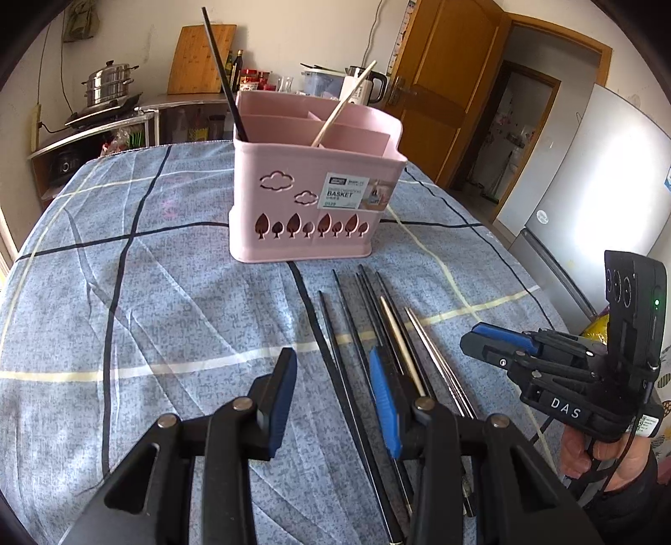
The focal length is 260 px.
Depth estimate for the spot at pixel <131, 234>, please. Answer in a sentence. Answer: The distance from the camera to the spot at pixel <131, 234> comes out to 207 millimeters.
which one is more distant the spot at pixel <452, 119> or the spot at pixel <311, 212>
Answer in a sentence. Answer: Ranking the spot at pixel <452, 119> and the spot at pixel <311, 212> by depth, the farther comes out as the spot at pixel <452, 119>.
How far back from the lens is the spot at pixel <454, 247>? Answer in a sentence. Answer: From where the picture was taken, the spot at pixel <454, 247> is about 333 millimeters away.
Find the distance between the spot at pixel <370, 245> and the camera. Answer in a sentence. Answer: The camera is separated from the spot at pixel <370, 245> by 275 millimeters.
